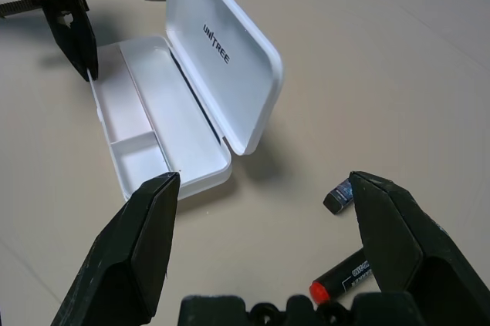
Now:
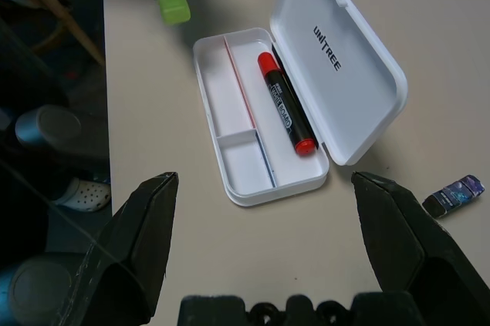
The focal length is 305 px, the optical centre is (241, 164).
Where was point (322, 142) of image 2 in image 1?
[223, 136]
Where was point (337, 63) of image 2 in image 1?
[226, 56]
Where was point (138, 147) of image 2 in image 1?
[21, 164]
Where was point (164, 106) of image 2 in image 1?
[53, 118]
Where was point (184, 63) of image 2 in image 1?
[75, 73]
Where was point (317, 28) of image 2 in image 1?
[206, 25]
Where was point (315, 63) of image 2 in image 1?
[208, 60]
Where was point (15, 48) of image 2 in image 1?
out of view
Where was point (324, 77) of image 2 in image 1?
[217, 72]
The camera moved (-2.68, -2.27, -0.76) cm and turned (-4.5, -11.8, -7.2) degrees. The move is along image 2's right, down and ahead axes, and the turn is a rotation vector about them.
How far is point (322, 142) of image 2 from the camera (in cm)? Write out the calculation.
Same point in image 1: (223, 136)
Lens distortion: small
Corrected for the turn = (223, 136) rotated by (4.5, 11.8, 7.2) degrees = (291, 113)
Parallax in x = 291 - 322 = -31 px
Pixels from centre = 291 - 241 = 50 px
Depth = (focal length * move right - pixels from centre * move ahead) / parallax = (305 * (-2.68) - 50 * (-0.76)) / (-31) = (-817.4 - (-38)) / (-31) = -779.4 / (-31) = 25.1 cm
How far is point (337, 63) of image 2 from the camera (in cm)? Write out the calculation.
Same point in image 1: (226, 56)
Lens distortion: small
Corrected for the turn = (226, 56) rotated by (4.5, 11.8, 7.2) degrees = (306, 29)
Parallax in y = 29 - 63 = -34 px
Pixels from centre = 29 - 164 = -135 px
Depth = (focal length * move down - pixels from centre * move ahead) / parallax = (305 * (-2.27) - (-135) * (-0.76)) / (-34) = (-692.35 - 102.6) / (-34) = -794.95 / (-34) = 23.4 cm
